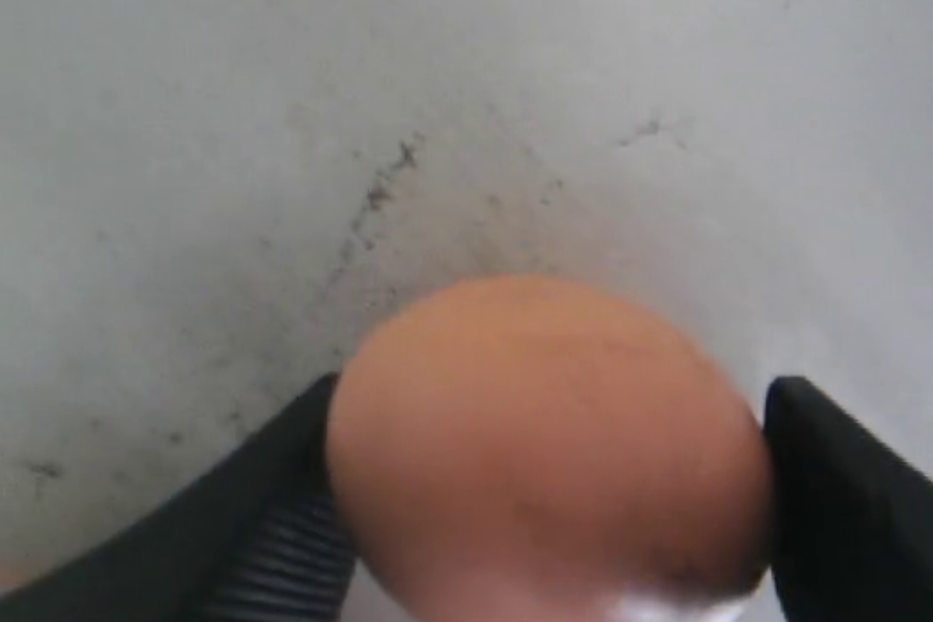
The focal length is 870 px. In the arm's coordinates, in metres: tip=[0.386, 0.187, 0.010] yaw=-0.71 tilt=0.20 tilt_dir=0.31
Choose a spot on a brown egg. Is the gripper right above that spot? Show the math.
Brown egg: pixel (551, 473)
Spot straight below the gripper: (561, 436)
Gap right in the picture ≈ -0.005 m
Gap up in the picture ≈ 0.010 m, ignoring height (the point only appears below the landing spot because of the viewpoint)
Picture right, in the arm's axes = (cos(yaw), sin(yaw)) = (cos(-0.71), sin(-0.71)) = (0.758, -0.652)
Picture up, in the arm's axes = (-sin(yaw), cos(yaw)) = (0.652, 0.758)
Move = gap right × picture right + gap up × picture up = -0.005 × (0.758, -0.652) + 0.010 × (0.652, 0.758) = (0.003, 0.011) m
Target = tip + move = (0.386, 0.187) + (0.003, 0.011) = (0.389, 0.198) m
Distance to move = √(0.003² + 0.011²) = 0.011 m
Lined up (within 0.02 m)? 0.011 < 0.02, so yes
